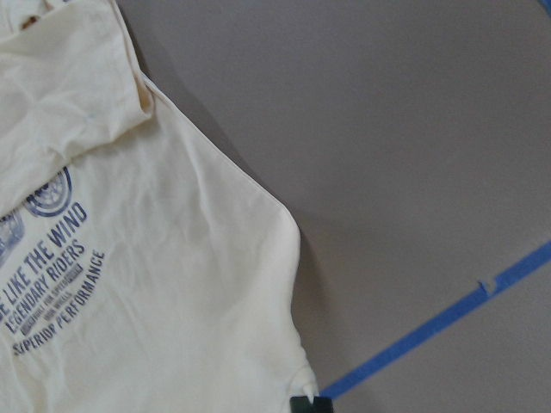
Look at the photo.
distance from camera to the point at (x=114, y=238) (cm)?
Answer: 31.0 cm
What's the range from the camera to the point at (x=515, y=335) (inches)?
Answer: 10.0 in
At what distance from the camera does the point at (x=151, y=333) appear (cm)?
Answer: 31.2 cm
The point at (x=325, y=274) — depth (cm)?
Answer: 27.8 cm
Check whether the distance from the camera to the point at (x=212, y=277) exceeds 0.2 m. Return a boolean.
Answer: true
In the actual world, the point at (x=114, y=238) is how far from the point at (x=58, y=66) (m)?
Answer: 0.137 m
